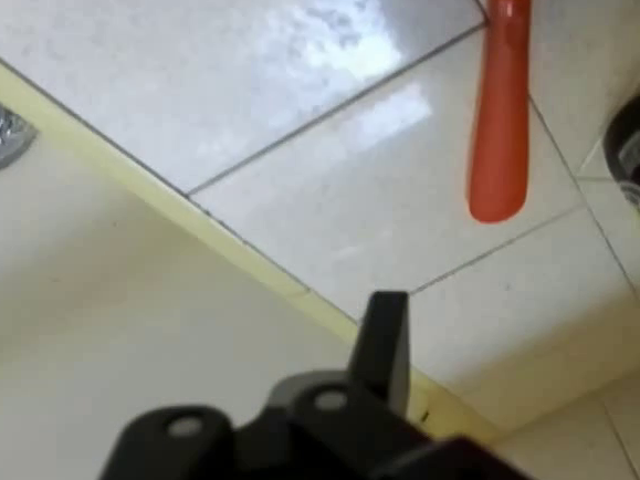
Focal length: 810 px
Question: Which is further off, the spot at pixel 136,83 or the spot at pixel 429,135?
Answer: The spot at pixel 429,135.

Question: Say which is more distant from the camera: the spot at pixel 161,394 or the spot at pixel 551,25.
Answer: The spot at pixel 161,394.

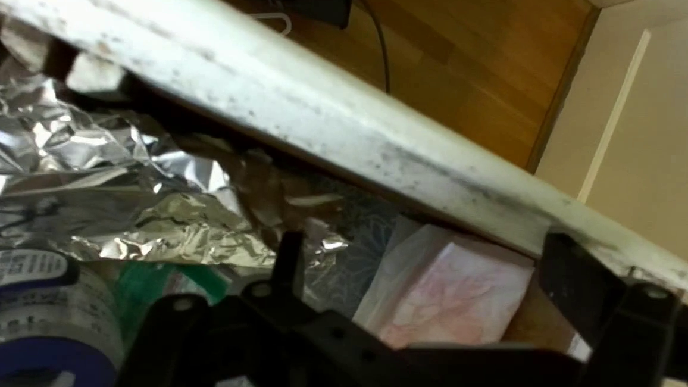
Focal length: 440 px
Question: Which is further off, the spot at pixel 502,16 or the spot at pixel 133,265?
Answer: The spot at pixel 502,16.

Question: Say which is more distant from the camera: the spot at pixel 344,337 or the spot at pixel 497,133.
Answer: The spot at pixel 497,133.

